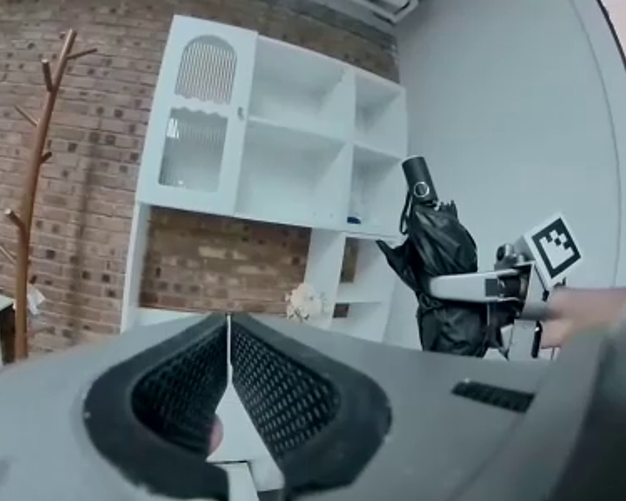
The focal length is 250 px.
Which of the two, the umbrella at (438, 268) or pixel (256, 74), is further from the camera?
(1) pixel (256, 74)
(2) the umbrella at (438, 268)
(1)
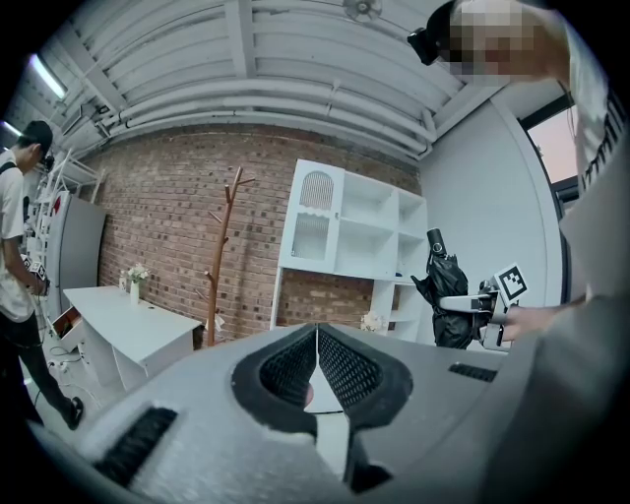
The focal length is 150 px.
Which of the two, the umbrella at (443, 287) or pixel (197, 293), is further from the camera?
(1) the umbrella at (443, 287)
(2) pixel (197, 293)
(2)
